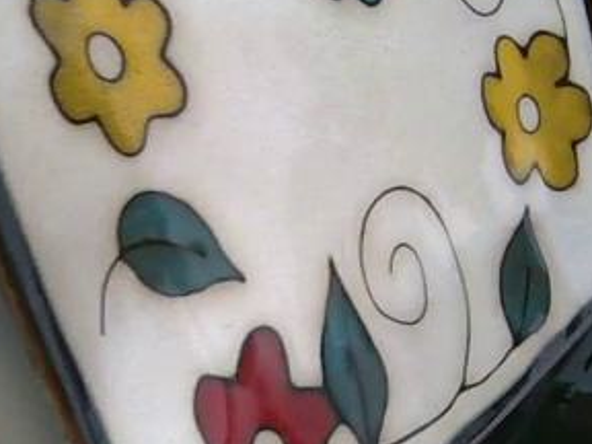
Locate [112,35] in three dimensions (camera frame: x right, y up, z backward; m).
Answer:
(-0.034, 0.034, -0.146)

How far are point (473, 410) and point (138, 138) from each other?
11.0cm

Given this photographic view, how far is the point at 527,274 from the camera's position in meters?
0.231

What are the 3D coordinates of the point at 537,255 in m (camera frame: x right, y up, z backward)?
(0.068, -0.010, -0.236)

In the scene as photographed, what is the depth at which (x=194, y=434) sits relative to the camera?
0.145 metres

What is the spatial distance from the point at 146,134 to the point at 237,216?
0.026 meters

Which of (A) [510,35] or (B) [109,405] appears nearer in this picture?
(B) [109,405]

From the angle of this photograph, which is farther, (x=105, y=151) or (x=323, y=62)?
(x=323, y=62)

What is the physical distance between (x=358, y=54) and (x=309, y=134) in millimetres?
28

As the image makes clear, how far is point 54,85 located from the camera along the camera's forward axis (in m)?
0.135

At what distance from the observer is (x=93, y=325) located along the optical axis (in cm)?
13.2

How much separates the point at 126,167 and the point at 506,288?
0.120 meters

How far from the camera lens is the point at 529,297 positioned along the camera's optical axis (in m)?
0.229

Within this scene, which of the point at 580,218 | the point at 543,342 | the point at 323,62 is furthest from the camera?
the point at 580,218

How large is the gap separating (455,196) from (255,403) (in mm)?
88

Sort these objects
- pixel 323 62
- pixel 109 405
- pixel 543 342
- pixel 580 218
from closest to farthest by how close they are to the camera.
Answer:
1. pixel 109 405
2. pixel 323 62
3. pixel 543 342
4. pixel 580 218

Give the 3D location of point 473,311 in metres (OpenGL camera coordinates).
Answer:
(0.045, -0.023, -0.212)

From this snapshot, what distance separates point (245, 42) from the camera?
0.172 metres

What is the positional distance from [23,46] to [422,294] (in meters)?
0.113

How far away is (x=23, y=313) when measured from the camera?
12.3 centimetres

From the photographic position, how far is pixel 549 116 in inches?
9.86

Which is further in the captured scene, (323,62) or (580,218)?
(580,218)

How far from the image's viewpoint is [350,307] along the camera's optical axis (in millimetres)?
182
